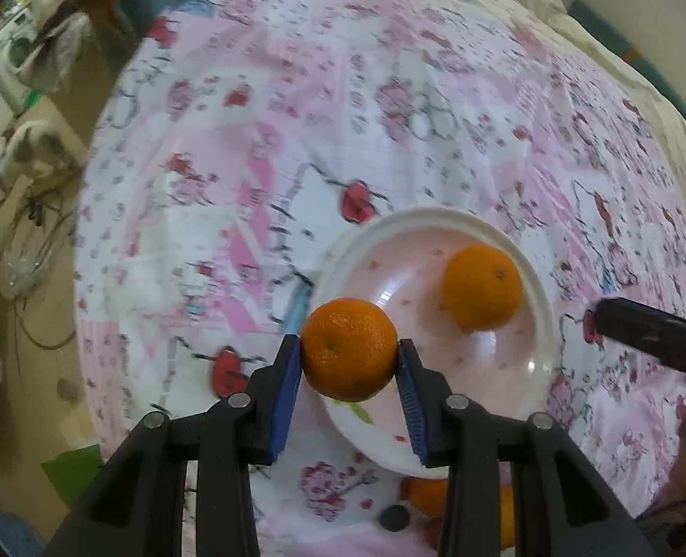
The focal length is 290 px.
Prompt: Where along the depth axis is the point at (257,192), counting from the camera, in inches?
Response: 7.9 inches

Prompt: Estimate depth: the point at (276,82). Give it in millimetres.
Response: 232 millimetres

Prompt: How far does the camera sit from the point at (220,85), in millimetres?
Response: 225 millimetres

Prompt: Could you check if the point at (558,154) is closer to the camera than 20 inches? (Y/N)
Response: Y

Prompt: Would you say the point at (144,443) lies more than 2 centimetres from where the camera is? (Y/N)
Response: Y

